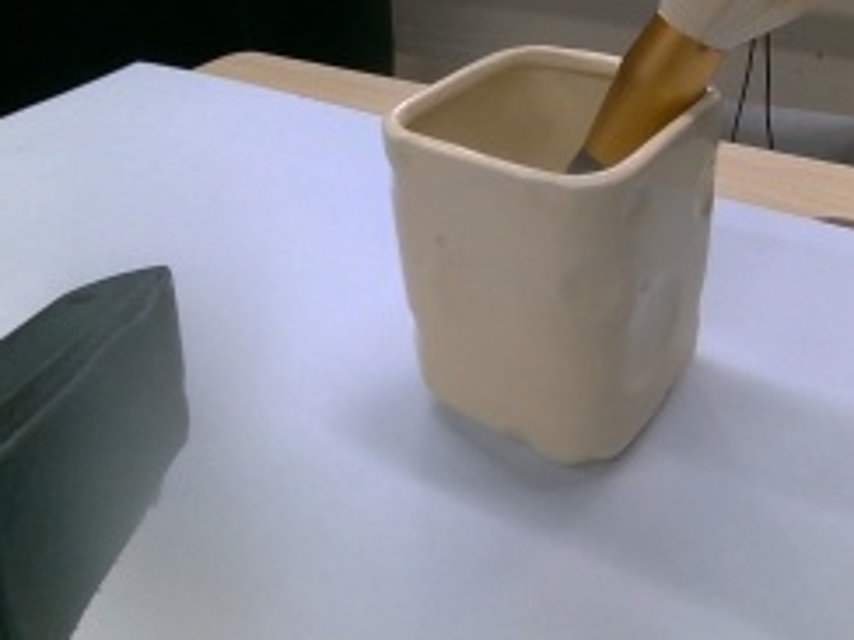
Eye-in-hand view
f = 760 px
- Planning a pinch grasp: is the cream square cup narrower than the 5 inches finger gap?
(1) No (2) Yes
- (2) Yes
